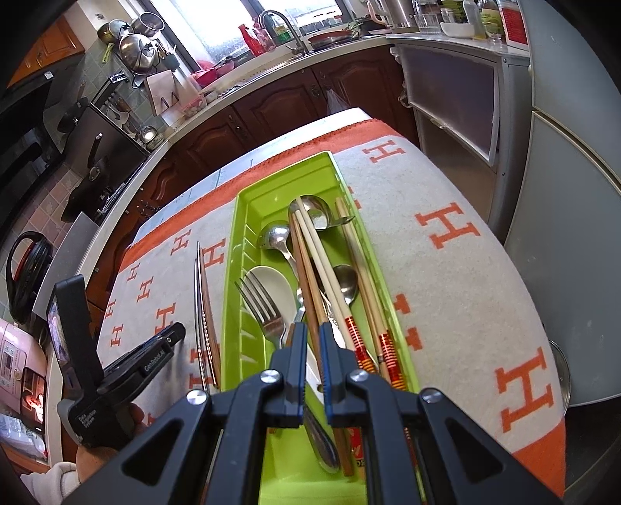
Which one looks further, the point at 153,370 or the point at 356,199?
the point at 356,199

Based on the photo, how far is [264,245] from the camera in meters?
0.243

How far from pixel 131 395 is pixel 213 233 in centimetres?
25.7

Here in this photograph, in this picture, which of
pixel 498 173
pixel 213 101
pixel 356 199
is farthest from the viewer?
pixel 213 101

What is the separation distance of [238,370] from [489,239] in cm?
22.6

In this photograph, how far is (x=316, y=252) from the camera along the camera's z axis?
19.8cm

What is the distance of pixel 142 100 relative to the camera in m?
0.754

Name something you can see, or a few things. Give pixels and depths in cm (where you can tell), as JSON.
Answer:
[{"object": "fork", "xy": [264, 306], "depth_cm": 18.3}, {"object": "grey fridge", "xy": [562, 232]}, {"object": "white spoon", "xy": [271, 280], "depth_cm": 19.1}, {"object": "tray", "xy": [232, 272], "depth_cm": 19.3}]

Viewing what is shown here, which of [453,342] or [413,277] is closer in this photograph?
[453,342]

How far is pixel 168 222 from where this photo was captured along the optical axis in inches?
17.62

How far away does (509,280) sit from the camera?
0.445 feet

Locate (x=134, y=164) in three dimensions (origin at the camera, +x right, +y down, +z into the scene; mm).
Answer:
(-830, -485, 805)

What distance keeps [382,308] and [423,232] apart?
0.270 ft

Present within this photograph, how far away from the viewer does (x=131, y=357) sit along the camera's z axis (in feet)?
0.479

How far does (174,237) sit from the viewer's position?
1.269 feet

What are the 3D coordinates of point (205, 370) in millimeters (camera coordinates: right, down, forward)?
(-104, 101, 202)

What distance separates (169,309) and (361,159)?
0.327 m

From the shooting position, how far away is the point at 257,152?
1.476 ft
